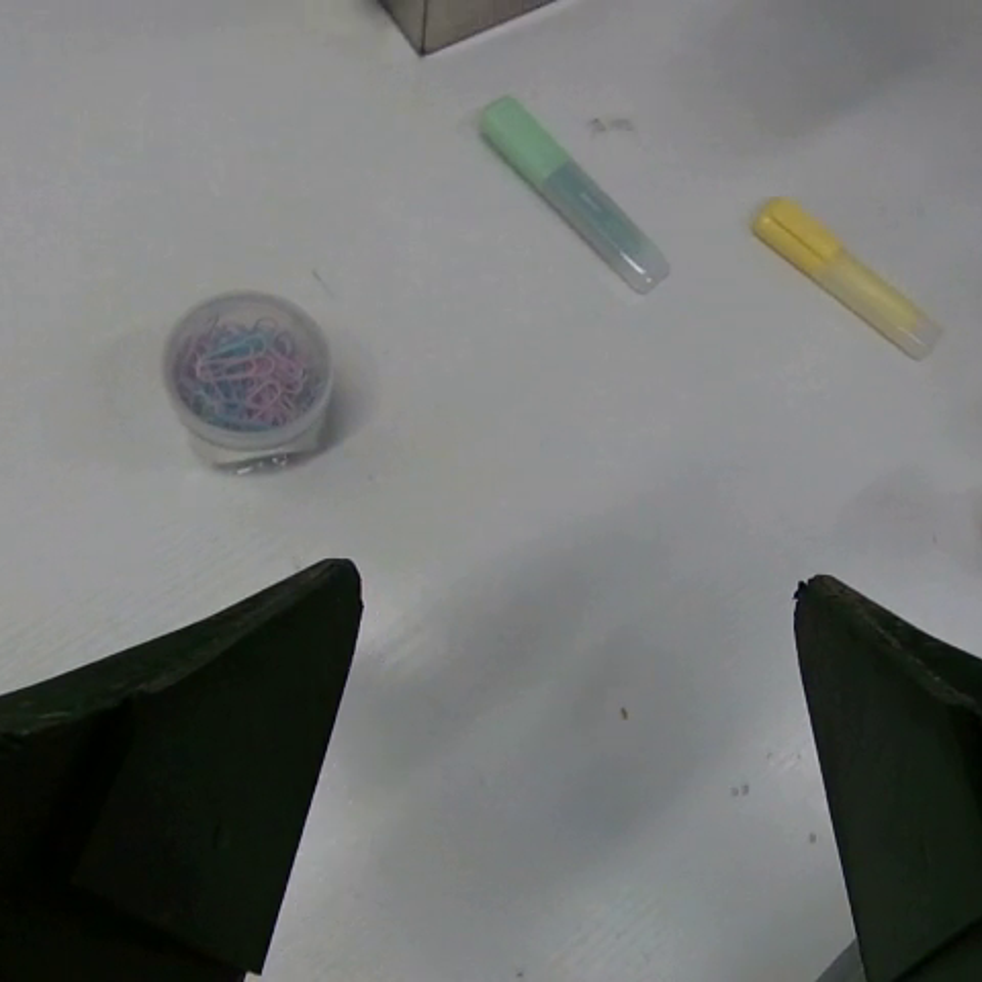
Question: Tell me how far into the scene the dark grey box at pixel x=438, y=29 sits, measured from the camera. A rough figure will do. Tell me briefly.
Answer: About 0.39 m from the camera.

Question: Where does the dark grey box sit, left or right, with respect to the gripper? Tell me briefly.
Answer: Left.

